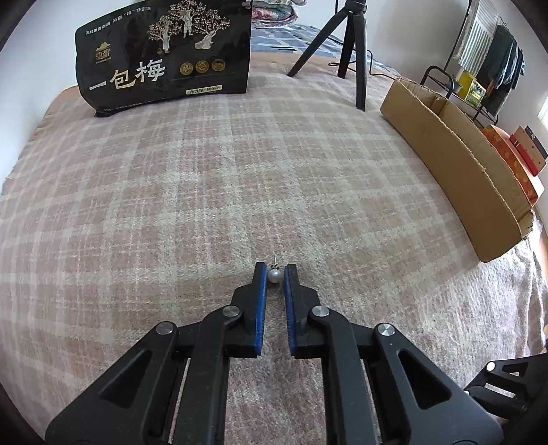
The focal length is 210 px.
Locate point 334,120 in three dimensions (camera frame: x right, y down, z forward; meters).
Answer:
(0.071, -0.119, 0.224)

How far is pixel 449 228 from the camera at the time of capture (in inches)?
6.40

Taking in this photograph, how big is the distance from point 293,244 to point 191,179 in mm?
92

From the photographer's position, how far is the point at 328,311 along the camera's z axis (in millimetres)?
80

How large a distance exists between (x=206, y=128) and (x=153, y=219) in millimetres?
109

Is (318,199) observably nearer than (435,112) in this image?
Yes

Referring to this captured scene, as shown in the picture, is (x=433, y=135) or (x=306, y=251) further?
(x=433, y=135)

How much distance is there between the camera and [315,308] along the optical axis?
8.1cm

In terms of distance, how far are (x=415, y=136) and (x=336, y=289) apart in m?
0.22

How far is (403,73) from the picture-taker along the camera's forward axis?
1.39 m

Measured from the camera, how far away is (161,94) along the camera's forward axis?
207 millimetres

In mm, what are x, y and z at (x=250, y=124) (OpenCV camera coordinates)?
(-23, -99, 200)

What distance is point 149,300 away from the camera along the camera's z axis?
0.11 m

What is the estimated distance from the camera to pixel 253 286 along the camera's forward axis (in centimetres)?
9.9

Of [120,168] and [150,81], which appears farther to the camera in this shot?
[150,81]

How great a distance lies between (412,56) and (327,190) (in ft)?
7.29

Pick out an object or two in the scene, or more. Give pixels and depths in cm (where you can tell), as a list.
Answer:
- checked blanket (238, 191): 15.5 cm
- tiny pearl earring (275, 276): 12.2 cm
- brown cardboard box (457, 170)
- black bag (162, 56): 17.0 cm

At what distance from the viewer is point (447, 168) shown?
17.2 centimetres
